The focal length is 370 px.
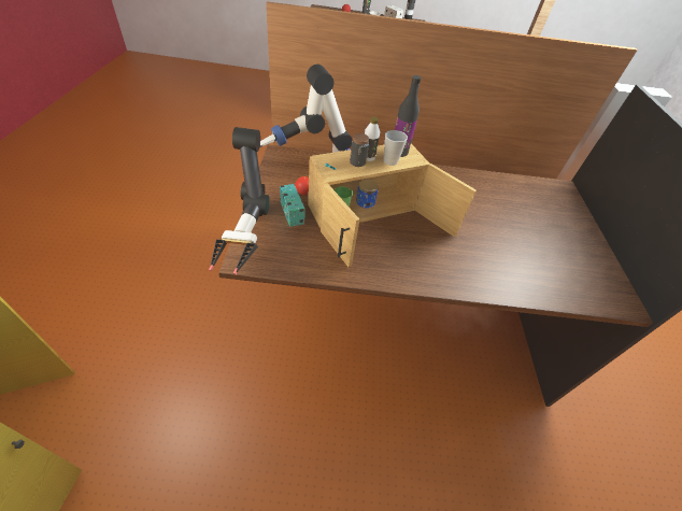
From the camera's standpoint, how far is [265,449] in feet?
5.580

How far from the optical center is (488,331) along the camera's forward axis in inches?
88.09

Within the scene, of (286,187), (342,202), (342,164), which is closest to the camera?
(342,202)

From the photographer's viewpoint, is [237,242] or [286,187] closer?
[237,242]

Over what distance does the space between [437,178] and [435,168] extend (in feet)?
0.132

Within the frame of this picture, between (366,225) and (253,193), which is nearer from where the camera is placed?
(253,193)

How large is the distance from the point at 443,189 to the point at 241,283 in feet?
4.515

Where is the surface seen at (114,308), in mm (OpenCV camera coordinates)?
(-1282, 298, 2112)

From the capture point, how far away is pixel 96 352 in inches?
76.02

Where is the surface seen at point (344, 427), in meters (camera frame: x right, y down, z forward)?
(0.018, 0.826, 1.795)

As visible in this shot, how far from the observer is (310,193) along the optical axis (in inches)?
61.59

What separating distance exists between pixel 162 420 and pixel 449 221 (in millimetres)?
1585

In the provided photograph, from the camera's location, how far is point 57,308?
2.079 m

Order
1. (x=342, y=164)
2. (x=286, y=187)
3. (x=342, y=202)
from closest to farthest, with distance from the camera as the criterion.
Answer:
(x=342, y=202), (x=342, y=164), (x=286, y=187)

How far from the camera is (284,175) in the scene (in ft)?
5.784

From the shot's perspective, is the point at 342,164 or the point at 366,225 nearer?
the point at 342,164

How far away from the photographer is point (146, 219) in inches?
102.24

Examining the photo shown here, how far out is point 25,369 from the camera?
66.48 inches

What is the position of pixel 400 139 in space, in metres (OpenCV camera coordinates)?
(0.230, -0.449, 1.445)

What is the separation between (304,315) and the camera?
219.5 centimetres

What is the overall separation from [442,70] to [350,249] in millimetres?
1039

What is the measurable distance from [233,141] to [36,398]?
1.576 meters

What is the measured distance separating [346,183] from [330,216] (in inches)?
11.84
